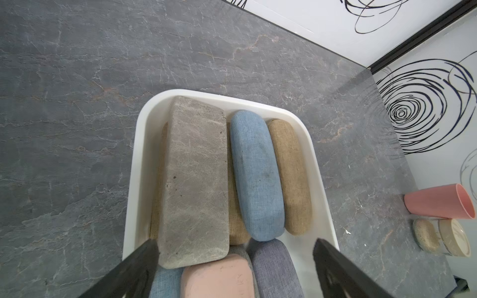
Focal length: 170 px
Compute the lateral displacement of the cases at (254, 175) from the center of the fingertips. Tell me briefly.
Answer:
0.021 m right, approximately.
How much distance separates the camera from the cases at (254, 175)? Answer in a sentence.
Answer:
It's about 0.201 m away.
